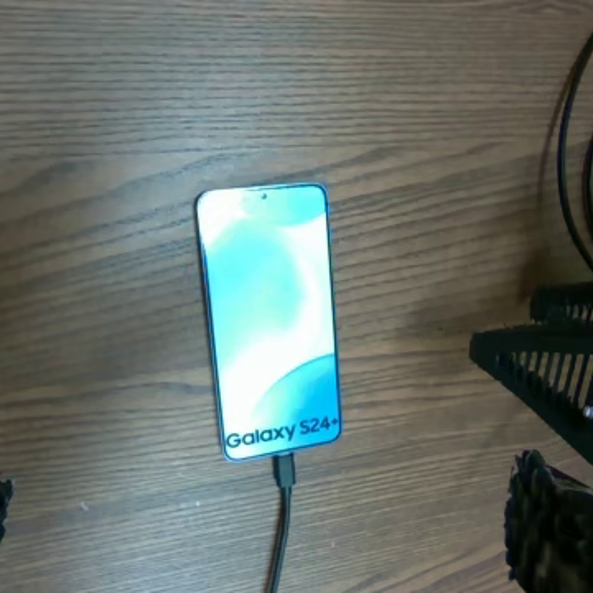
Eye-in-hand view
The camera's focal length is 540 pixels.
(1) you're the gripper. is the phone at pixel 262,223 less than 20 inches from your fingertips?
A: Yes
B: No
Solution: A
